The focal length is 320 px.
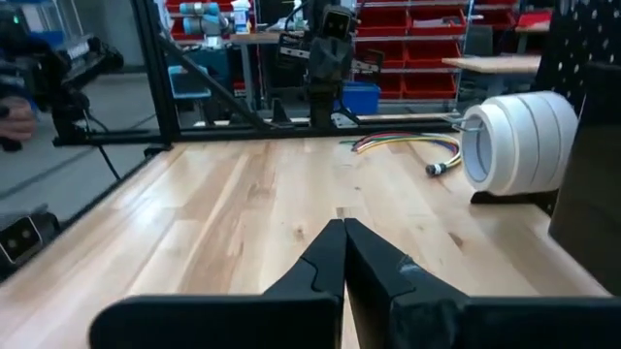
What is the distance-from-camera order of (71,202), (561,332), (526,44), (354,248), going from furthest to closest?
(526,44) > (71,202) > (354,248) > (561,332)

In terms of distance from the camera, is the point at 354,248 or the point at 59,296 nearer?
the point at 354,248

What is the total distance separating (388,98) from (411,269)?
3664 millimetres

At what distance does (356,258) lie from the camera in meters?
0.082

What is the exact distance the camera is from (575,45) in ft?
1.088

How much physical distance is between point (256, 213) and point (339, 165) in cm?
21.0

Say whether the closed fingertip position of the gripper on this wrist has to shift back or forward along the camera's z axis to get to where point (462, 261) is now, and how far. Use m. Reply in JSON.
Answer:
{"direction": "forward", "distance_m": 0.227}

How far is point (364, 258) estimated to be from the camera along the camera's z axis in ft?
0.249

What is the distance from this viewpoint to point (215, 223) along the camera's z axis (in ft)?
1.386

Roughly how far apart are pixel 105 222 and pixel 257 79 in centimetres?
267.0

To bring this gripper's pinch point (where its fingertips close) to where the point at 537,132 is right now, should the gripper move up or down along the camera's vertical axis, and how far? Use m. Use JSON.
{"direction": "up", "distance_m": 0.063}

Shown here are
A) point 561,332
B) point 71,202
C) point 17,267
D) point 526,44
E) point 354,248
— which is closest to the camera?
point 561,332

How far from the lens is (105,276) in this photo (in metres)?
0.332

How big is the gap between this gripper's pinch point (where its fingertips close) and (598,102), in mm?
228

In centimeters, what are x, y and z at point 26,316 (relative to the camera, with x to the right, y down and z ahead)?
(-26.3, 13.0, 28.7)

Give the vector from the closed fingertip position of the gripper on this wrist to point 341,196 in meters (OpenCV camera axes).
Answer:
(0.034, 0.013, 0.369)

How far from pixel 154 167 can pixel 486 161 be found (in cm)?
56.9

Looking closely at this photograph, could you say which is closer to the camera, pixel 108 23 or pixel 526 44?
pixel 526 44

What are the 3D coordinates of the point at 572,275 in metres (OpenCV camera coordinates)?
(0.262, 0.100, 0.311)

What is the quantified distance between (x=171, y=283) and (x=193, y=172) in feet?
0.978

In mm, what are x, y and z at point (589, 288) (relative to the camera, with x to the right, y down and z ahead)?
(265, 108, 297)

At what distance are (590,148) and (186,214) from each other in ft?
1.455

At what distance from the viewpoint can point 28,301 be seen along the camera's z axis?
0.993ft

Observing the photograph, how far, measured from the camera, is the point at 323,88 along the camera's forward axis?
69.3 centimetres

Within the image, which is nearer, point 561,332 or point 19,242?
point 561,332

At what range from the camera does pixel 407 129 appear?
741mm

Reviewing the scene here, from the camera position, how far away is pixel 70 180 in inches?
95.31
